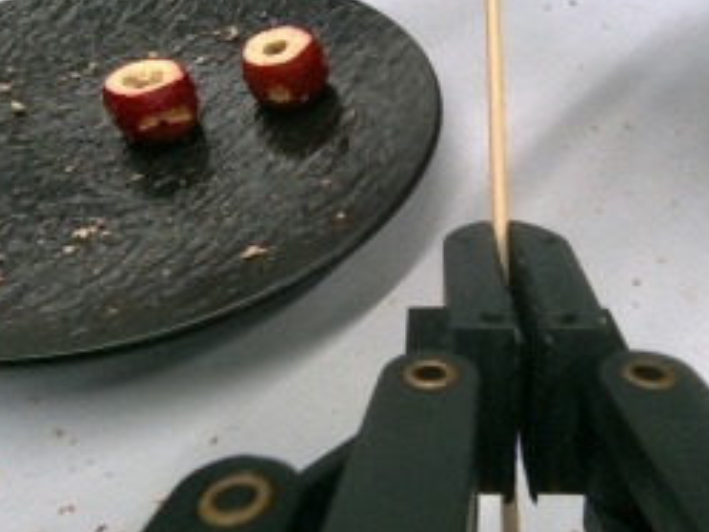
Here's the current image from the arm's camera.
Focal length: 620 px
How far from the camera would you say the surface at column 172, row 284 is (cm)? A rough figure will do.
17 cm
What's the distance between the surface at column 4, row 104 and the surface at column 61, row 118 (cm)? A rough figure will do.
2 cm
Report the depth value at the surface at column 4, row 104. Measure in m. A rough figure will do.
0.24 m
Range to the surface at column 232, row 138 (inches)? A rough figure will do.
9 in
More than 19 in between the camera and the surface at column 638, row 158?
no
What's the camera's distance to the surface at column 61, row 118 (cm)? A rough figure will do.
24 cm
